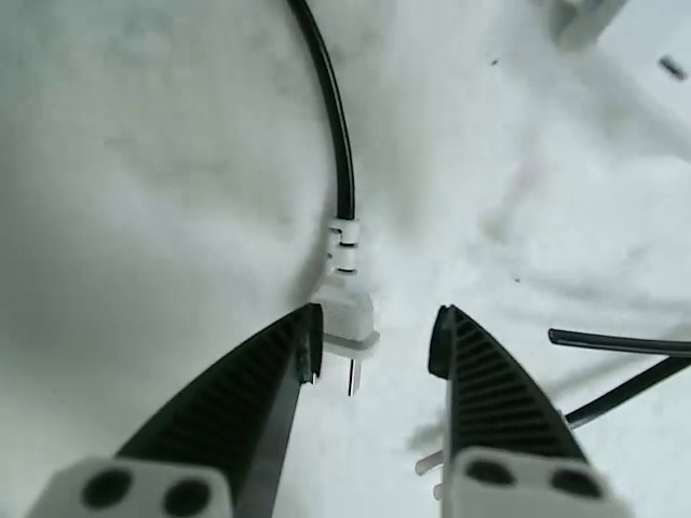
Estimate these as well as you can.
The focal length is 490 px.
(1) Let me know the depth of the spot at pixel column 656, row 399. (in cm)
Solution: 16.6 centimetres
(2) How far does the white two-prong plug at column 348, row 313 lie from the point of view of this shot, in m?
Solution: 0.136 metres
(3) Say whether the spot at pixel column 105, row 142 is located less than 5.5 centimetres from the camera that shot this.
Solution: no
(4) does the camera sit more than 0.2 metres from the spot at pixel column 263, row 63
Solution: no
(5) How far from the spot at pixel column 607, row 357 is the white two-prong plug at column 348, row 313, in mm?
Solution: 88 millimetres
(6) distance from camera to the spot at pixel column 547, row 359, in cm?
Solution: 15.9 centimetres
